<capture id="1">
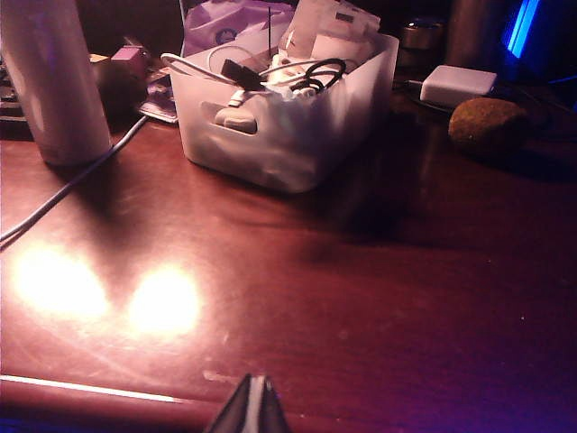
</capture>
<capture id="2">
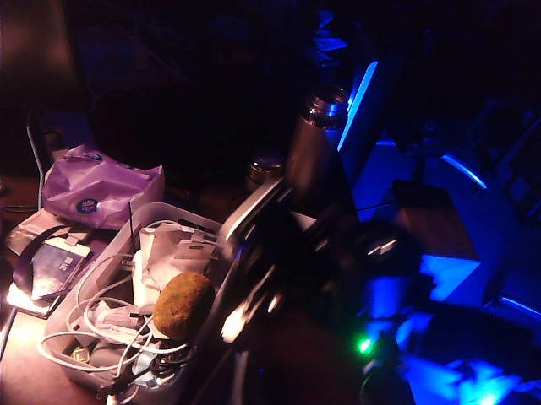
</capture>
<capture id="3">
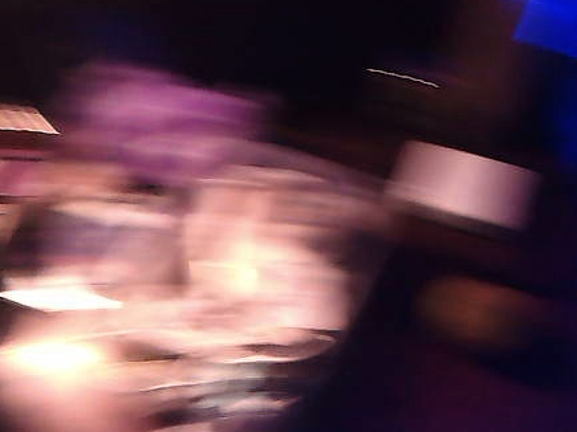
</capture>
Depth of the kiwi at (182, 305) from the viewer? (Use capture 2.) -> 0.394 metres from the camera.
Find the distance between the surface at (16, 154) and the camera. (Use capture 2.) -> I'd say 0.648 metres.
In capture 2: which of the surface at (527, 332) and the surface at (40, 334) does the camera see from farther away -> the surface at (40, 334)
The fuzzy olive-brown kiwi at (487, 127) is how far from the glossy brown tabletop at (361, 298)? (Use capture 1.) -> Somewhere around 0.221 metres.
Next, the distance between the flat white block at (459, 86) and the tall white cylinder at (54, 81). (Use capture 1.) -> Approximately 0.425 metres.
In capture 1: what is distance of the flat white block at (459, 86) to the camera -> The camera is 0.491 metres from the flat white block at (459, 86).
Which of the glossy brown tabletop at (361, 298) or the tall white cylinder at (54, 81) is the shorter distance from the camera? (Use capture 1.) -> The glossy brown tabletop is closer to the camera.
